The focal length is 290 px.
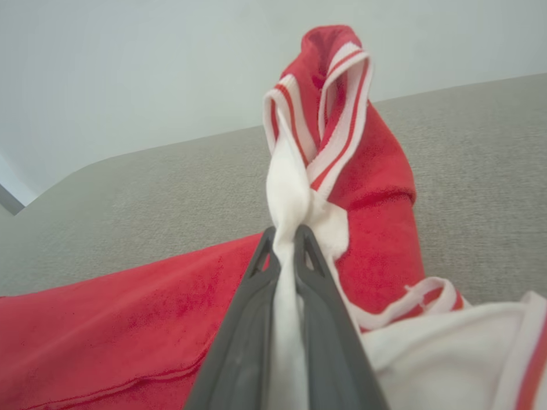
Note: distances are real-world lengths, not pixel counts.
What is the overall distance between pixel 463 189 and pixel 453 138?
70mm

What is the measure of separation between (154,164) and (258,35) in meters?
0.305

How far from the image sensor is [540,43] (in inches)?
15.43

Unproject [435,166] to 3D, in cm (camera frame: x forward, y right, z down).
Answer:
(20.3, 12.1, -2.9)

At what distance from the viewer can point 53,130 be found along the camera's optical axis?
0.826 metres

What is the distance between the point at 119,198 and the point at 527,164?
15.21 inches

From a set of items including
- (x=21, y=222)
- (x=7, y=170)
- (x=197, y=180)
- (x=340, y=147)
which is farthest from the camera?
(x=7, y=170)

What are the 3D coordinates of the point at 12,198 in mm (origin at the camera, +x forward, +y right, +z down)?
(1075, -941, -22)

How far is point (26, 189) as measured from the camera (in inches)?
41.00

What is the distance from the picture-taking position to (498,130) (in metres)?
0.212

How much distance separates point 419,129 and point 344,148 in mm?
170

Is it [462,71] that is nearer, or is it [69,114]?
[462,71]

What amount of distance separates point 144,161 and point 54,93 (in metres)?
0.519

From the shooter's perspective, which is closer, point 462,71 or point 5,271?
point 5,271

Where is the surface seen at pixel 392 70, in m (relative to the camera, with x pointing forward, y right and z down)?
(0.485, 0.206, -0.231)

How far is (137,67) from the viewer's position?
63.9 cm

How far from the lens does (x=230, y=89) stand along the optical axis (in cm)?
60.2

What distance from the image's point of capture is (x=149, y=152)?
1.507 ft

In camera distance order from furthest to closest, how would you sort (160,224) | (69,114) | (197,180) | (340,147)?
(69,114) → (197,180) → (160,224) → (340,147)

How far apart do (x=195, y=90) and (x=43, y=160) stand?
2.047 feet

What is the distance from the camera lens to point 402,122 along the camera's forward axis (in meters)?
0.277

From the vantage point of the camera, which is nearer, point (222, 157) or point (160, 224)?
point (160, 224)

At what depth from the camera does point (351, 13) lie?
0.460 m
